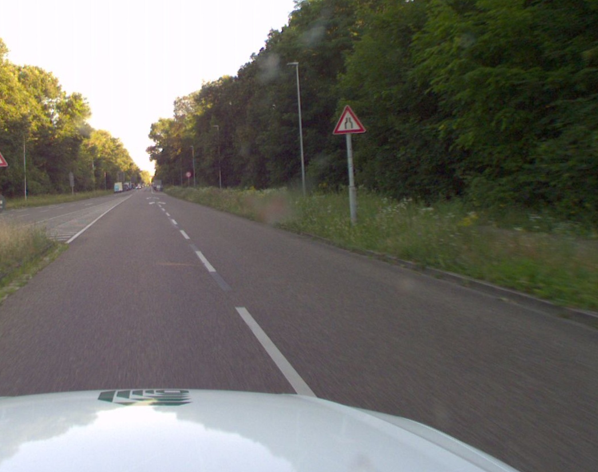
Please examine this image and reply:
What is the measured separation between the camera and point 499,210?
17.5m

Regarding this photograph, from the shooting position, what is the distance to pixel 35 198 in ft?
212

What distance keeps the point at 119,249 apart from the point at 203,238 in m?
3.25

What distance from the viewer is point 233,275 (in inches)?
370

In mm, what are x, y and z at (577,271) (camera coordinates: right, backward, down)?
(3180, -8107, 365)

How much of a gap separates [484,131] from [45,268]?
13442 millimetres

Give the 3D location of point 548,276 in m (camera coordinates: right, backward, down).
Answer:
(2.88, -8.13, 0.45)

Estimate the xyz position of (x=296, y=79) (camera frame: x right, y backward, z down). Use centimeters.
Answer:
(-37, -3546, -969)

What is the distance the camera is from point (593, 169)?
13.6 m

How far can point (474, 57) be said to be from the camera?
1765 centimetres

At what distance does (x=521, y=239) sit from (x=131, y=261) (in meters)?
6.66

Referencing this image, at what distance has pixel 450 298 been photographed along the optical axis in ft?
26.7

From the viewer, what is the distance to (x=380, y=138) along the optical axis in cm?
2445

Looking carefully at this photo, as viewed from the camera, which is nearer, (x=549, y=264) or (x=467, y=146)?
(x=549, y=264)

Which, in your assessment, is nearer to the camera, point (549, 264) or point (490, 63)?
point (549, 264)

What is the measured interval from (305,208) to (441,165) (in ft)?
16.5

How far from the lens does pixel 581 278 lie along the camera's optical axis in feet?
25.7

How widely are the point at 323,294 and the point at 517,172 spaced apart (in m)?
11.4

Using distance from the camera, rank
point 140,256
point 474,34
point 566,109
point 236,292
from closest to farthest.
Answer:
point 236,292 → point 140,256 → point 566,109 → point 474,34

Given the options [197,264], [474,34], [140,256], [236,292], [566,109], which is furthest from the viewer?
[474,34]

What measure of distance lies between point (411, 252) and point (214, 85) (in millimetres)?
66709

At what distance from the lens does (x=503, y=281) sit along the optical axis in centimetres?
879

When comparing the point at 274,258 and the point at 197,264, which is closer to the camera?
the point at 197,264
